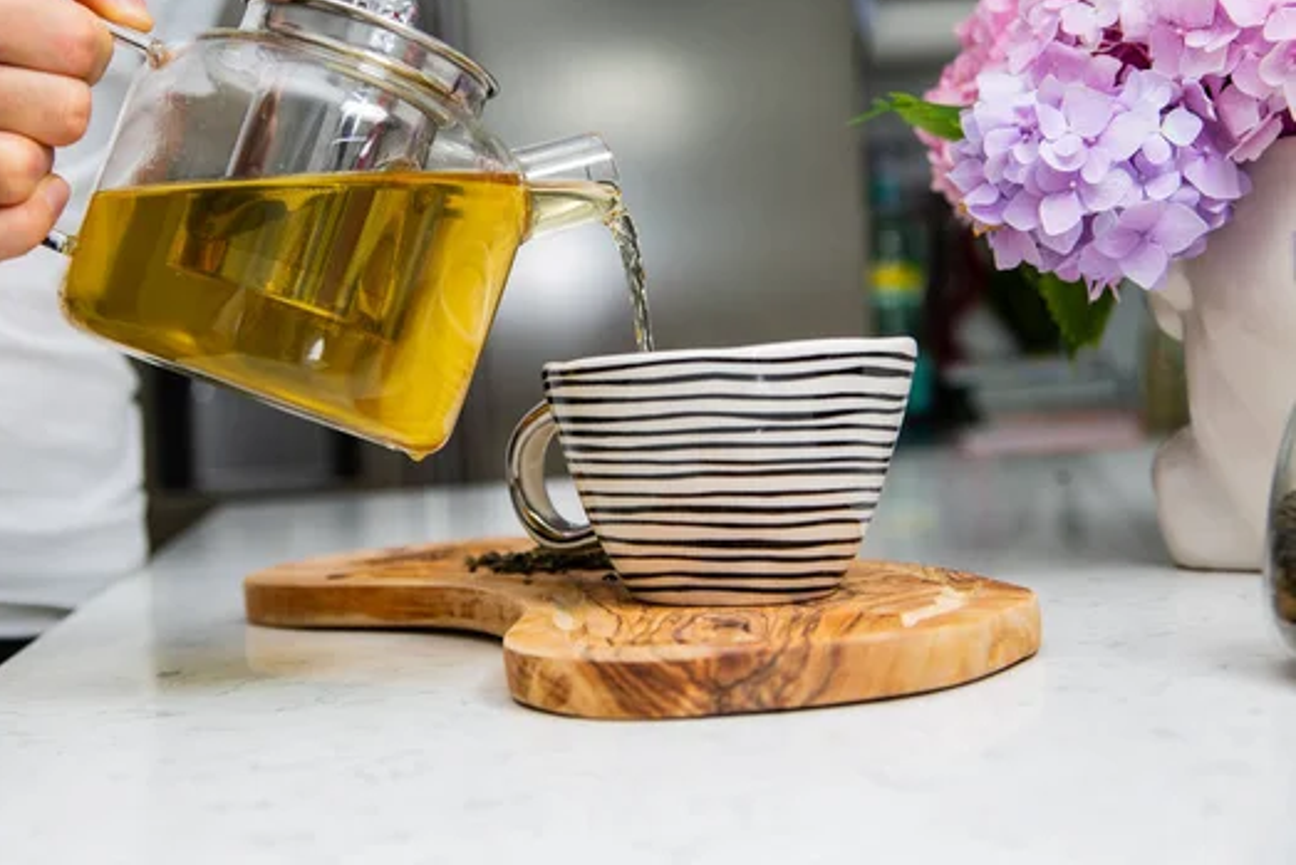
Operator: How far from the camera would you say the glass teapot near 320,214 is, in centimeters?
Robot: 69.9 cm
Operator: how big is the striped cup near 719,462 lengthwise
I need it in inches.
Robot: 4.6 in
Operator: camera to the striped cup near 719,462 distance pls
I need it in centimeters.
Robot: 73.4 cm
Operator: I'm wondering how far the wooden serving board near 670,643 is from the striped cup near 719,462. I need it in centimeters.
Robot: 6.4 cm
